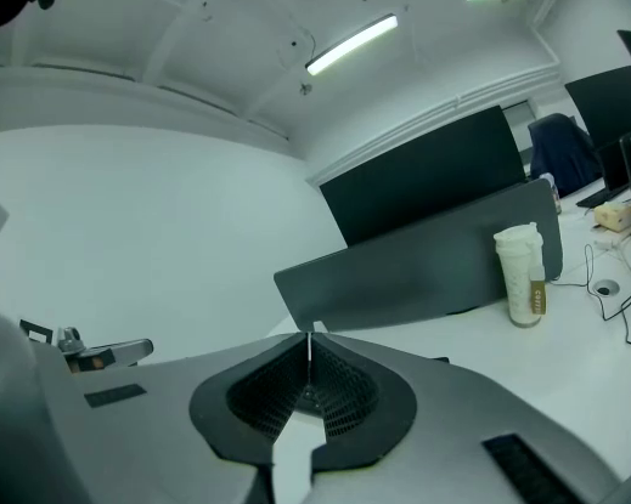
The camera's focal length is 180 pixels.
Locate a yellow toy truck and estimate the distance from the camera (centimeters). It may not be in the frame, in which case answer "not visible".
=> not visible
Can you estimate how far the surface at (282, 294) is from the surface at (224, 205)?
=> Estimated: 138 cm.
